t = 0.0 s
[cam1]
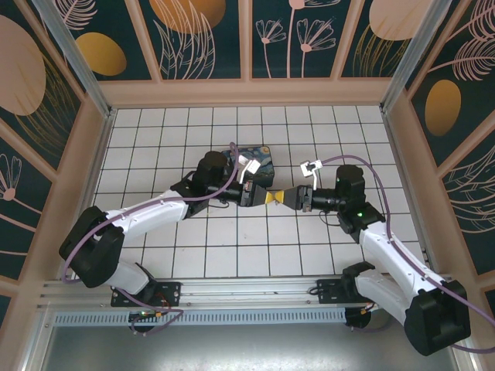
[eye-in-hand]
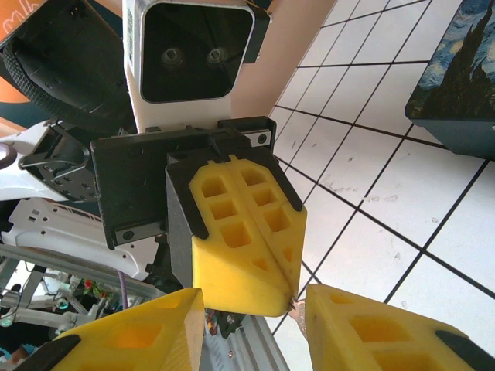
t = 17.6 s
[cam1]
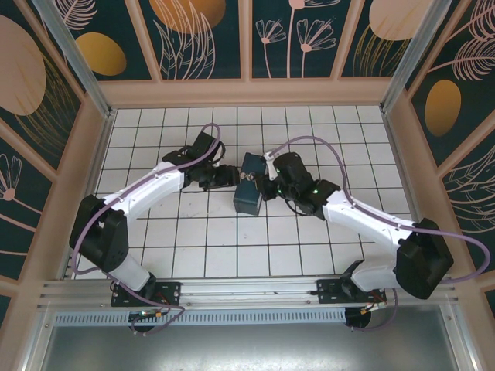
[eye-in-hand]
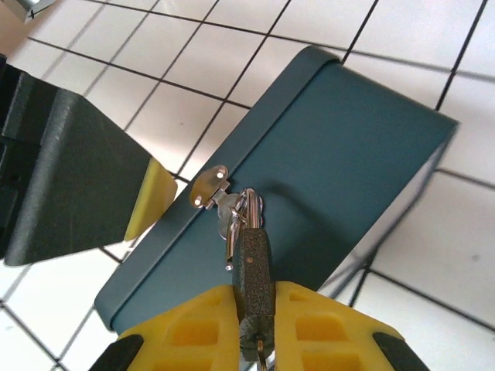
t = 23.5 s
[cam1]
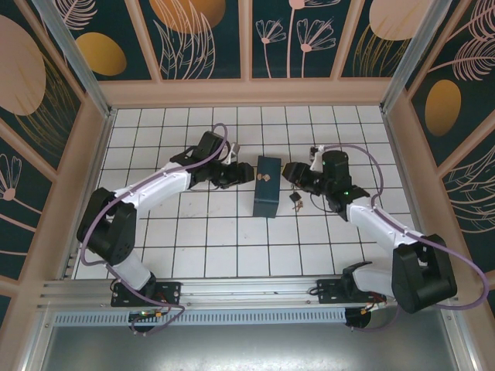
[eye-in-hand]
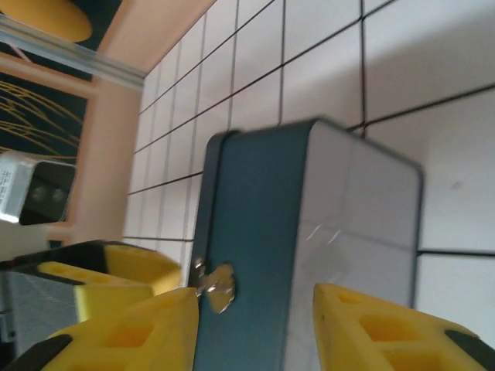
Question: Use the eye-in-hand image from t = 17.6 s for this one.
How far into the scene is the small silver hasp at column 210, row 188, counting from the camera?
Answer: 135 mm.

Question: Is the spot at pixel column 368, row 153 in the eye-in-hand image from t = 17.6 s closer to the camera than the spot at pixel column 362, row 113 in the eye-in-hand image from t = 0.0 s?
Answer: Yes.

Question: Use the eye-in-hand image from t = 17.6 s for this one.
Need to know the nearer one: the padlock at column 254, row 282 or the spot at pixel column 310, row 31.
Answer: The padlock at column 254, row 282.

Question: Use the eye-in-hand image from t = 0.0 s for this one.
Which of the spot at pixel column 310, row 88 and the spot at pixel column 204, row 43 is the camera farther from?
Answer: The spot at pixel column 310, row 88.

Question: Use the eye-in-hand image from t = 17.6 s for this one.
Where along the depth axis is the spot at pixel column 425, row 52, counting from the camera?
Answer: 293 mm.

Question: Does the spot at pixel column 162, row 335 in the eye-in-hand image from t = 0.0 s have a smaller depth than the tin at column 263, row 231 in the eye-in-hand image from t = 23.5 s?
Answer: Yes.

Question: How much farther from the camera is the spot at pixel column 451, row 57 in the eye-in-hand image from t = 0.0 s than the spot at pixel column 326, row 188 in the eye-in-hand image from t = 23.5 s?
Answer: 114 mm.

